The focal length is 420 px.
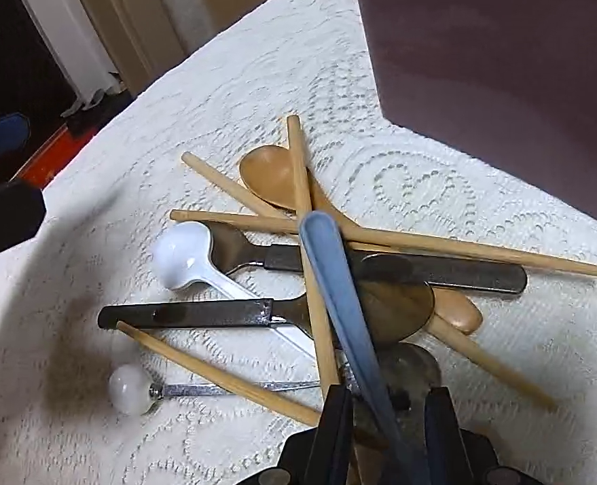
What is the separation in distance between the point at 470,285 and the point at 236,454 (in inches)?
4.19

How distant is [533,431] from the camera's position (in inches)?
4.35

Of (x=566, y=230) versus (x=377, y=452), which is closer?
(x=377, y=452)

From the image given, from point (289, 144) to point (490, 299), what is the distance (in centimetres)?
13.1

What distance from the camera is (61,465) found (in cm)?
16.0

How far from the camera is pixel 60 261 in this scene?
0.811 ft

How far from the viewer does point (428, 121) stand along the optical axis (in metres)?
0.196

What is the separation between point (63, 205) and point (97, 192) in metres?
0.039

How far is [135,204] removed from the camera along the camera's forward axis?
0.817ft

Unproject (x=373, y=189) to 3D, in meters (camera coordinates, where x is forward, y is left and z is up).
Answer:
(0.194, -0.034, 0.025)

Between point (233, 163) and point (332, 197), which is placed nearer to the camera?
point (332, 197)

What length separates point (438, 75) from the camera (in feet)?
0.551

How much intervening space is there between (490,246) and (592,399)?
0.068 m

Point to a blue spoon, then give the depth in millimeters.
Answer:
[344, 299], 142 millimeters

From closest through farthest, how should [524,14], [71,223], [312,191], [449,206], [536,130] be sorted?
[524,14]
[536,130]
[449,206]
[312,191]
[71,223]

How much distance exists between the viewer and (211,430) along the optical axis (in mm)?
148

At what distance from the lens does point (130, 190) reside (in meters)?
0.261

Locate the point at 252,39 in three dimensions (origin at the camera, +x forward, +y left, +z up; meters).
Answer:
(0.348, 0.049, 0.184)

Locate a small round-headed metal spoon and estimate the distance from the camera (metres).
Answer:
(130, 389), 0.157 metres
